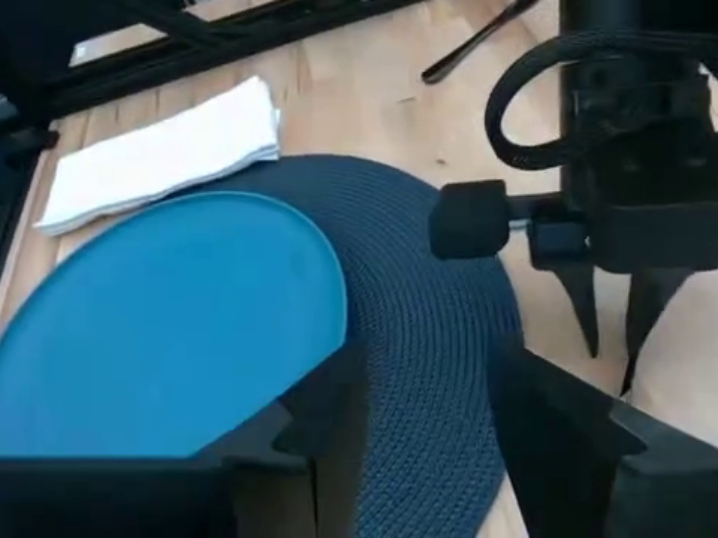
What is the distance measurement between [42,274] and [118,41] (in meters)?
0.393

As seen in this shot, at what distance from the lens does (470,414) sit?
0.274 m

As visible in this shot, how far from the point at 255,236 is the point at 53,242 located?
210 millimetres

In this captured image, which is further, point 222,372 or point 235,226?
point 235,226

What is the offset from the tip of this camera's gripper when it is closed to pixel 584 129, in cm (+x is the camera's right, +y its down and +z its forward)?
(8.1, -7.9, 9.4)

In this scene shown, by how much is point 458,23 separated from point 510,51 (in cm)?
8.3

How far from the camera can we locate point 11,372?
1.193ft

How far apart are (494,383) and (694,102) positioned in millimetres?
171

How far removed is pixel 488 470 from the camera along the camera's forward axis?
255 millimetres

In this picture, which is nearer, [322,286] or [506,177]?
[322,286]

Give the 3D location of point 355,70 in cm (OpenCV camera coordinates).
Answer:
(-0.3, -20.9, 51.1)

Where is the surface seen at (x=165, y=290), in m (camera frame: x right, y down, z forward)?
(-0.150, 0.017, 0.380)

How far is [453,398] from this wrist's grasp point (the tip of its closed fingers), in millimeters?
187

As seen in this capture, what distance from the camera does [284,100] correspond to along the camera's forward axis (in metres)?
0.505

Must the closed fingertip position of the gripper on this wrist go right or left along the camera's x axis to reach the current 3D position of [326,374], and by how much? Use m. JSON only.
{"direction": "left", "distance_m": 0.020}

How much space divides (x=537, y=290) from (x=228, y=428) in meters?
0.215

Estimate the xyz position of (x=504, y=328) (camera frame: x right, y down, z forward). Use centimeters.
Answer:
(9.2, 3.7, 30.0)

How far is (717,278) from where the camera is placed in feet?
0.949

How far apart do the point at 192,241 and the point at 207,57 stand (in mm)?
285

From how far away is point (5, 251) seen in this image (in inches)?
18.11

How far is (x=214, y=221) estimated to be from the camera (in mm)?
404

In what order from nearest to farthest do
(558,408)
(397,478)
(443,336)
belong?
(558,408) < (397,478) < (443,336)

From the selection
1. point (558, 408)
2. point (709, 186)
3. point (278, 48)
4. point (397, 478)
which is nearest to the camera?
point (558, 408)

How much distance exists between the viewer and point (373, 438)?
0.917 ft

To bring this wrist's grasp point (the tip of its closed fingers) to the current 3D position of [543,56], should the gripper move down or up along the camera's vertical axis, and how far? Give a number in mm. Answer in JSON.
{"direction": "up", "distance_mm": 103}

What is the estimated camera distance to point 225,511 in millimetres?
35

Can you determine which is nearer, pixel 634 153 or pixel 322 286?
pixel 634 153
